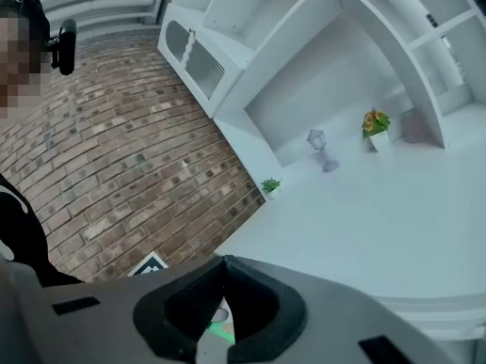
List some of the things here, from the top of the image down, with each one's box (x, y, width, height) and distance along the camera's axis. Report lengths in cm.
white lantern: [306, 129, 33, 43], 50.9 cm
small green potted plant: [262, 179, 19, 20], 64.5 cm
framed picture: [128, 251, 41, 26], 22.3 cm

